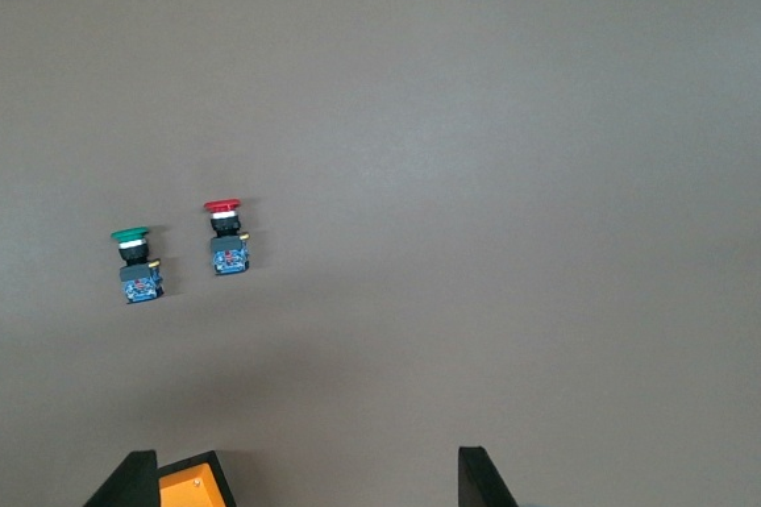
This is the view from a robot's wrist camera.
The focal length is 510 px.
Relative to the gripper, how far over to the left or right is the red cap?
left 11.1 cm
Please tell me the depth of the red cap as seen from the camera.
about 53.0 cm
vertical offset of the red cap from the tool axis in the gripper's own frame?
up 8.7 cm
